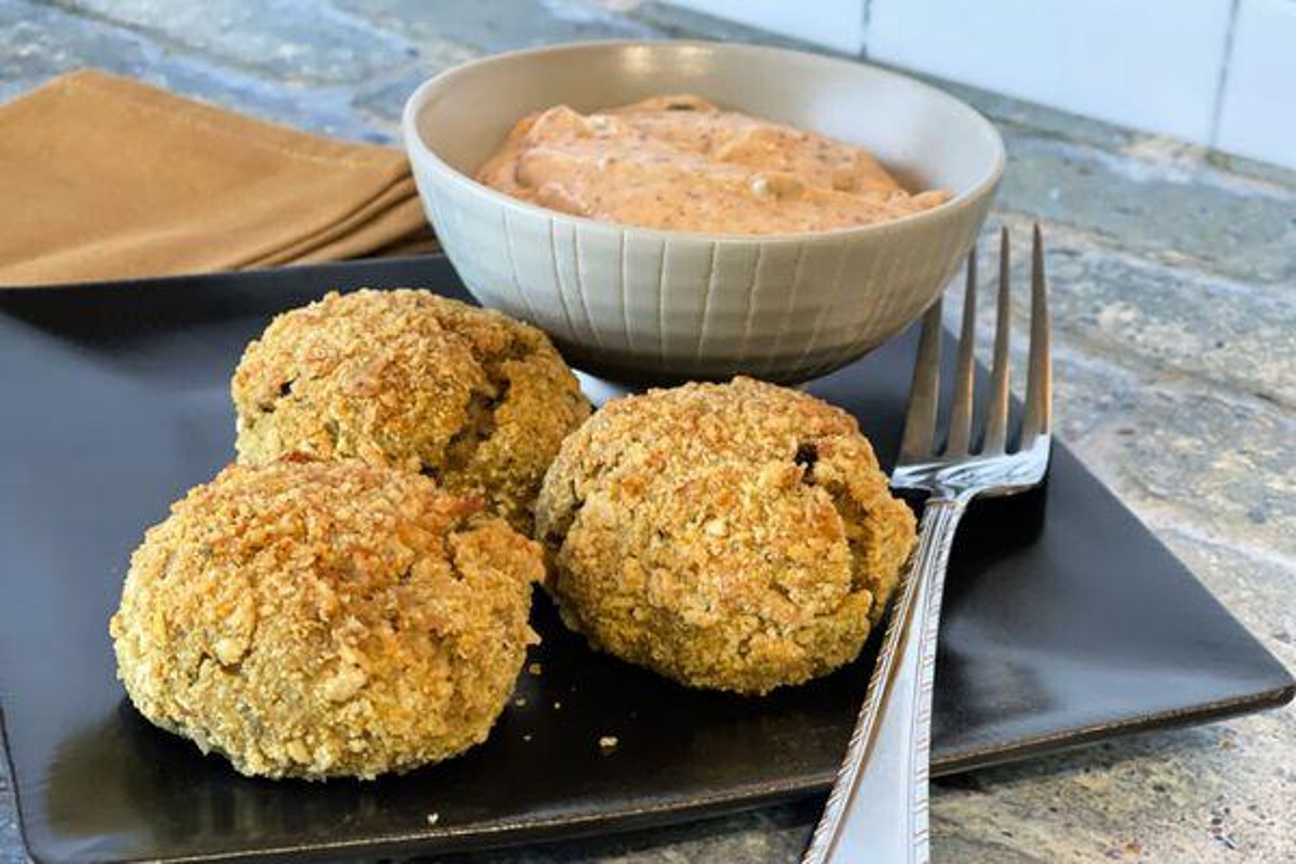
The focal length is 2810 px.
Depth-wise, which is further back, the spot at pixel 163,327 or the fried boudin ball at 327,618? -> the spot at pixel 163,327
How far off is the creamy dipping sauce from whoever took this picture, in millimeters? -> 498 mm
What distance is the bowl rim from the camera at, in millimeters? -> 470 mm
